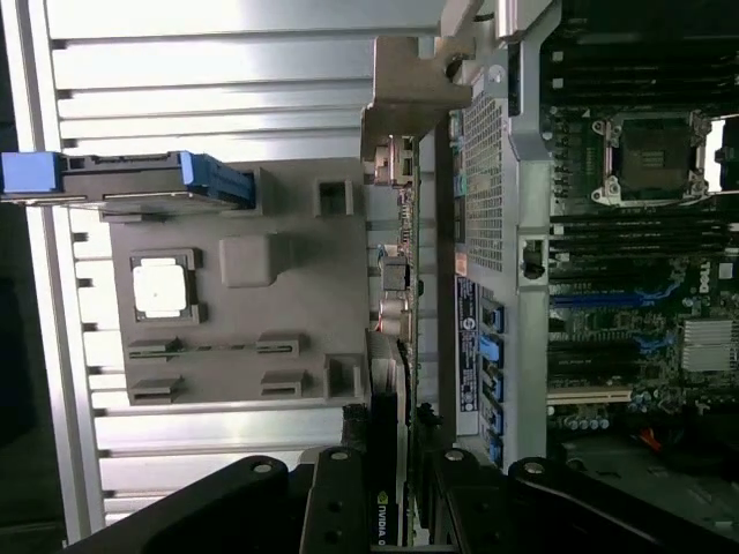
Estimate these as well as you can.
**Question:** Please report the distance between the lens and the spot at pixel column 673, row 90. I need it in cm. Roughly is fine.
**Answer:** Its depth is about 36 cm.

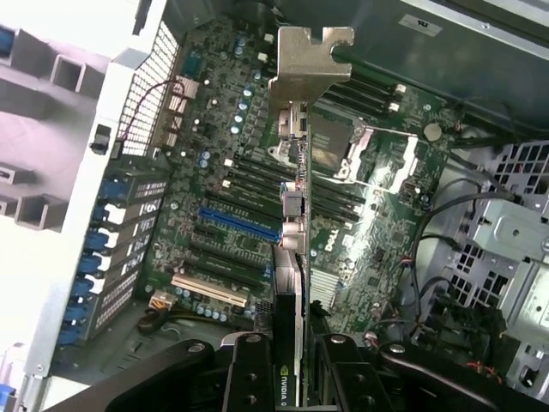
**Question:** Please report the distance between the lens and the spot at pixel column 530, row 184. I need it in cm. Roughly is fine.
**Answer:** Its depth is about 33 cm.

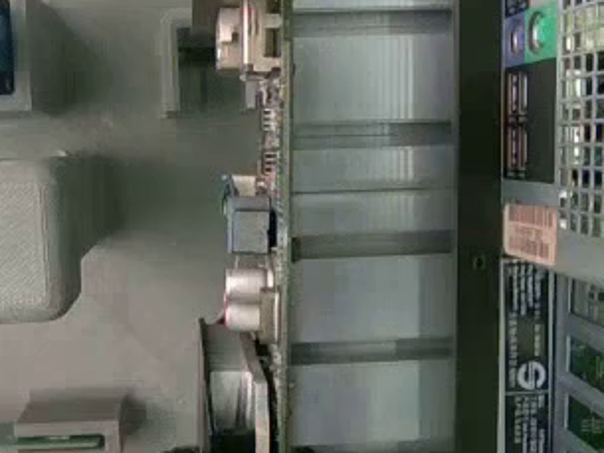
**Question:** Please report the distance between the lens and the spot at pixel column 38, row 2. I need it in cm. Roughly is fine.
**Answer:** Its depth is about 24 cm.

